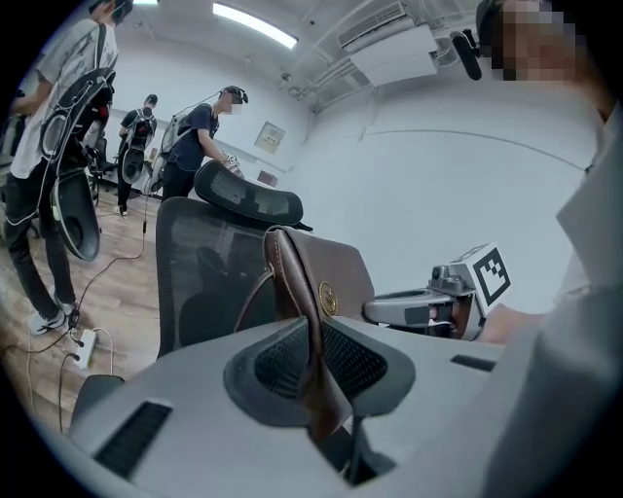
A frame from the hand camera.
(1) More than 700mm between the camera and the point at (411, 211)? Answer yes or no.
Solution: Yes.
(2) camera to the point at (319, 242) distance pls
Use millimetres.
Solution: Close to 135mm.
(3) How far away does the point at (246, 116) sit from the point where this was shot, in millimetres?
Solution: 2058mm from the camera.
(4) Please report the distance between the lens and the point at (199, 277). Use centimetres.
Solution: The depth is 37cm.
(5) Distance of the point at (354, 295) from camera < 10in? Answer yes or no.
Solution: Yes.
